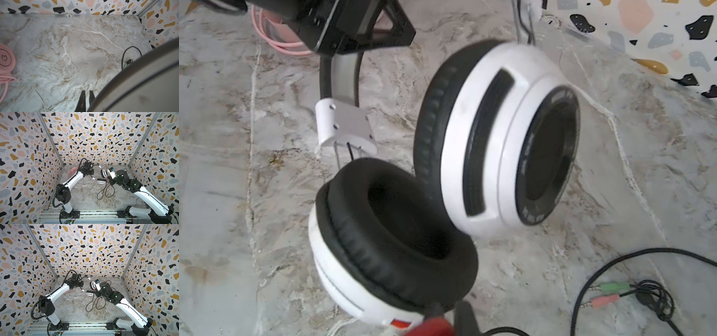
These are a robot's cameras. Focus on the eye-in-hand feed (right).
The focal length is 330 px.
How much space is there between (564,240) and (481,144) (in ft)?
1.056

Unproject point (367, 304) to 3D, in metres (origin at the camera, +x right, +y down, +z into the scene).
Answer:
(-0.038, 0.059, 0.165)

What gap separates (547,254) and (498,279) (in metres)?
0.069

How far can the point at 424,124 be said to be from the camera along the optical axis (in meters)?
0.164

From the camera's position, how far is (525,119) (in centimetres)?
15.6

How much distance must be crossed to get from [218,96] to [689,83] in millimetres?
765

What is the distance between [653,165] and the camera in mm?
479

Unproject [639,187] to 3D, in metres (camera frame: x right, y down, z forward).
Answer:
(0.265, 0.024, 0.465)

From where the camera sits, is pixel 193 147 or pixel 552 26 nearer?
pixel 193 147

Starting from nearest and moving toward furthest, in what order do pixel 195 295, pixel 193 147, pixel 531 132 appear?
1. pixel 531 132
2. pixel 195 295
3. pixel 193 147

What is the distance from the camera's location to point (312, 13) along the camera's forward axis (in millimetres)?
205

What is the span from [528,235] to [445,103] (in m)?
0.314

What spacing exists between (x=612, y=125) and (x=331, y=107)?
16.86 inches

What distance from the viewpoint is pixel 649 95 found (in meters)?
0.528

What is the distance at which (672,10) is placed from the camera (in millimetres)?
486

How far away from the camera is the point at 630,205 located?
0.456 m

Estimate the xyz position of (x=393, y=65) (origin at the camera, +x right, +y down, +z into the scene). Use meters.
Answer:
(-0.089, -0.159, 0.533)

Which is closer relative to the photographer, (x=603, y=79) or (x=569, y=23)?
(x=603, y=79)

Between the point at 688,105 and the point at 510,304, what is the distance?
1.344 feet

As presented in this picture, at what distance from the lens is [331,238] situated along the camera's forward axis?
0.166 m

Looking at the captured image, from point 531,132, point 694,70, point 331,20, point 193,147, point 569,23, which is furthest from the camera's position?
point 569,23

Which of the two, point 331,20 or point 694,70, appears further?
point 694,70

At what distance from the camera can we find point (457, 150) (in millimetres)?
158
